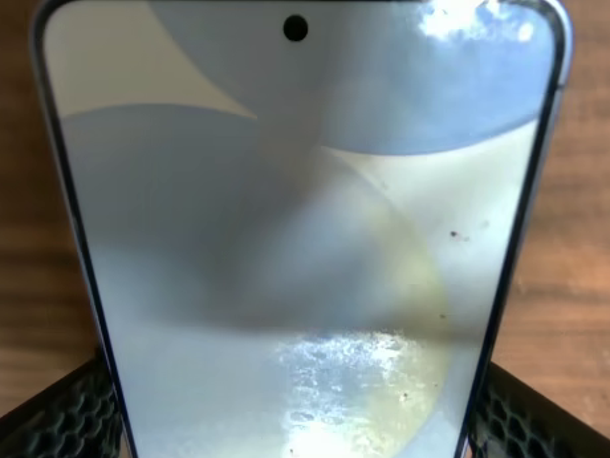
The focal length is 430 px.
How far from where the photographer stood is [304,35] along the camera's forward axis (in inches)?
2.49

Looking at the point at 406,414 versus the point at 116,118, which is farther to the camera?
the point at 406,414

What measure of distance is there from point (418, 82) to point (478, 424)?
6.9cm

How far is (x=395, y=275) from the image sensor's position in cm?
7.9

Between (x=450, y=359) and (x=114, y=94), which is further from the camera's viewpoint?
(x=450, y=359)

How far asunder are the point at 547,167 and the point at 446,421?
5.8 cm

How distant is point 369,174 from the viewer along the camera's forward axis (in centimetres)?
7.2

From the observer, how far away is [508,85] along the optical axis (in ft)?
0.218

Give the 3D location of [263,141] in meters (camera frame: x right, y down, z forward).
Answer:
(-0.007, -0.014, 0.069)

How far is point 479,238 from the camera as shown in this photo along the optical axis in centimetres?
7.7

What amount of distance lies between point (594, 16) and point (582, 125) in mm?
18

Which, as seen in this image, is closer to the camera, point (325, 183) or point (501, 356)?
point (325, 183)

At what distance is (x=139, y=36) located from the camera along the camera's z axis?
0.063 metres

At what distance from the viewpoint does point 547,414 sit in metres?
0.068

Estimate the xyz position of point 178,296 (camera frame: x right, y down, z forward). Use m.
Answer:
(-0.024, 0.013, 0.081)

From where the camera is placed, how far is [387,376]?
0.089 m

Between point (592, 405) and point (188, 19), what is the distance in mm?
132

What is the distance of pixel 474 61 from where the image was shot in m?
0.065

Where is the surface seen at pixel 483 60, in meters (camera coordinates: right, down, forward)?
(0.027, -0.025, 0.065)
